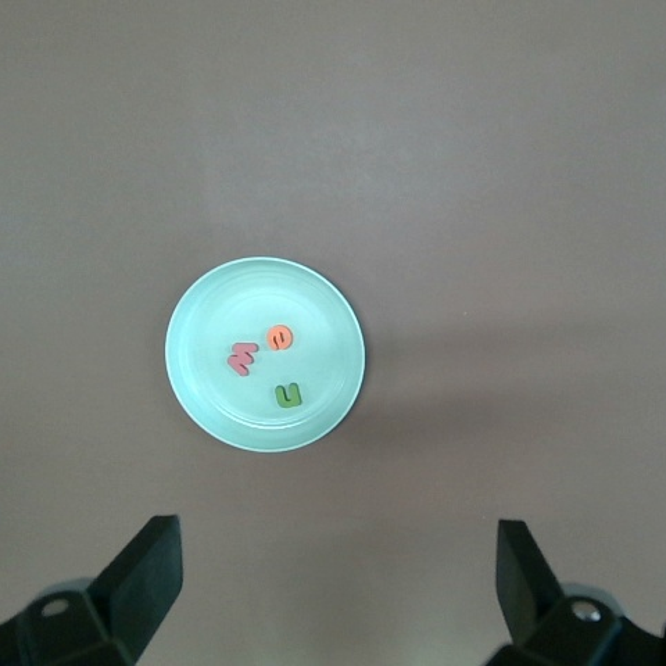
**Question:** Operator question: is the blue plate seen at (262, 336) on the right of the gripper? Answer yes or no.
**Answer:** no

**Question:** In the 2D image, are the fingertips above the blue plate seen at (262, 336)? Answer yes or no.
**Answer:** No.

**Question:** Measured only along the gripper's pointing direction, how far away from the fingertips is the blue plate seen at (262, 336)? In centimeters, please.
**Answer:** Around 39.1 cm to go.

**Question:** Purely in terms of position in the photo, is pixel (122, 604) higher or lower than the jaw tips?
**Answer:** In the photo, pixel (122, 604) appears lower than the jaw tips.

